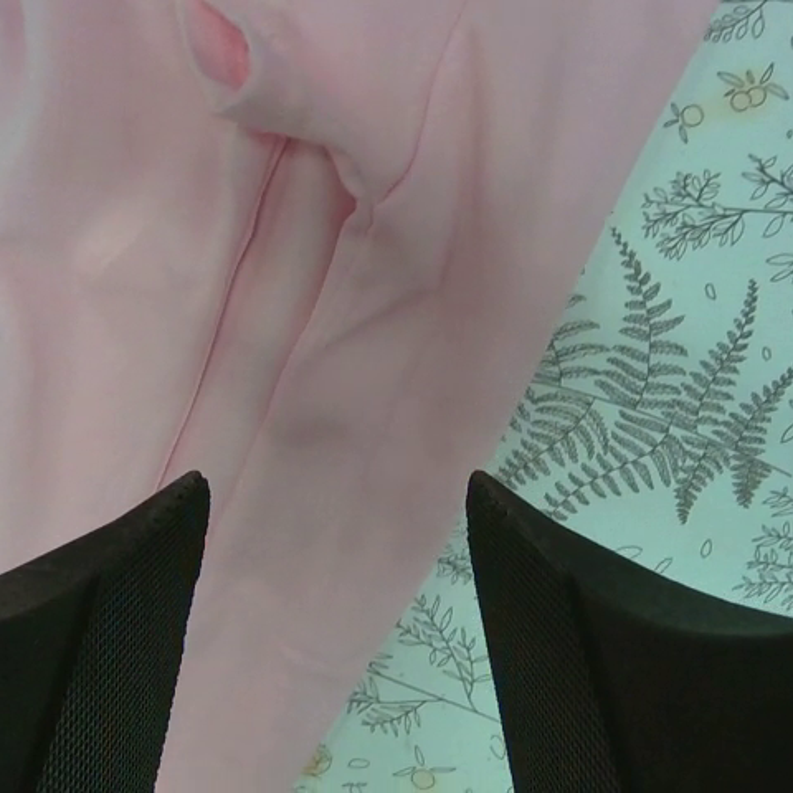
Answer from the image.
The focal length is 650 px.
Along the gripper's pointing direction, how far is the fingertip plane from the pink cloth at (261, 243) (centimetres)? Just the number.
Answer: 8.9
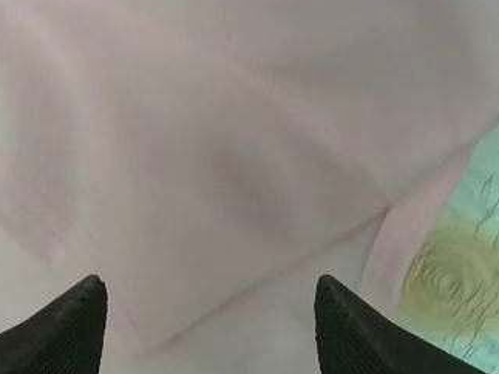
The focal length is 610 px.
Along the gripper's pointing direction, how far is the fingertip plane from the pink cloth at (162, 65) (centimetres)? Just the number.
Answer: 9.4
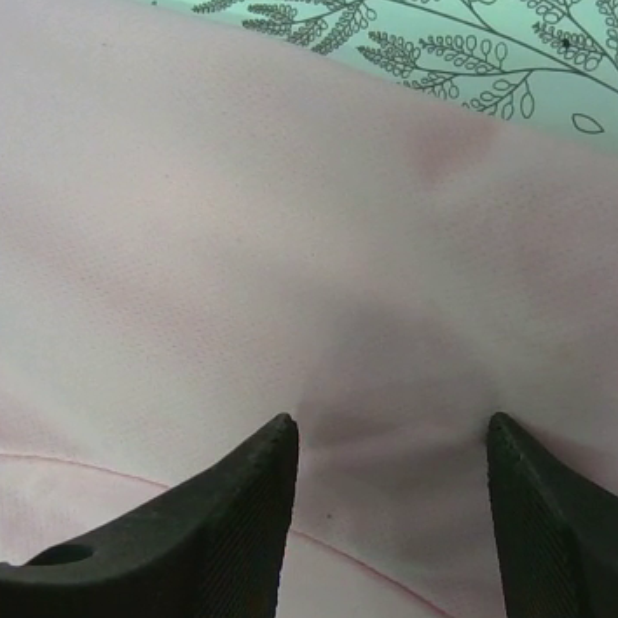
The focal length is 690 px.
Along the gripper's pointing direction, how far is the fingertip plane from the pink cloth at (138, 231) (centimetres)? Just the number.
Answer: 4.1
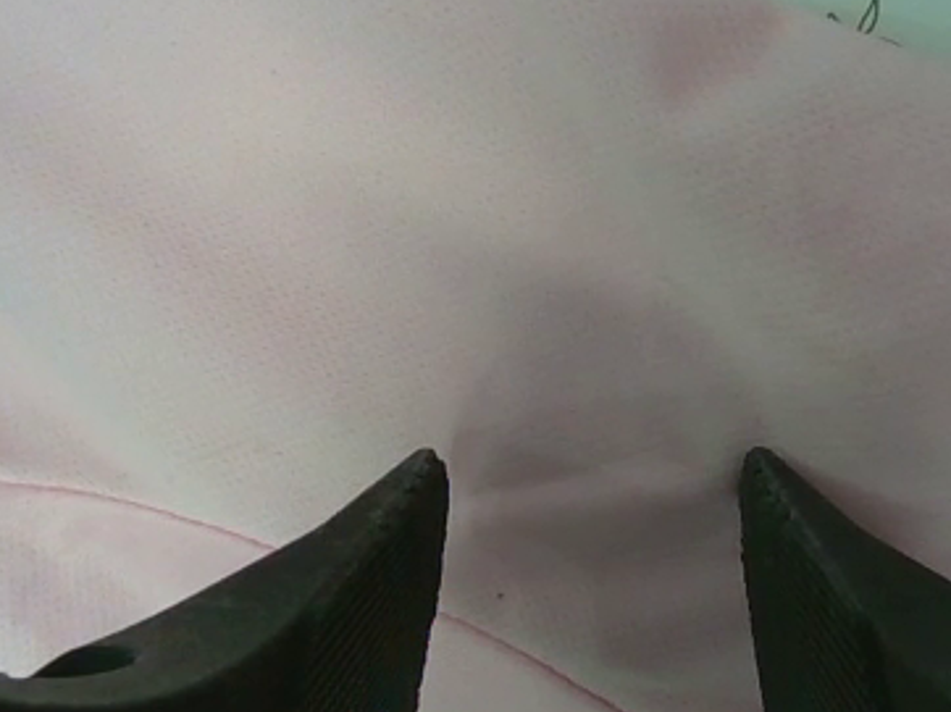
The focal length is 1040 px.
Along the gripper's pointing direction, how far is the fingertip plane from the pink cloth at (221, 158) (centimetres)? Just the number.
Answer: 4.4
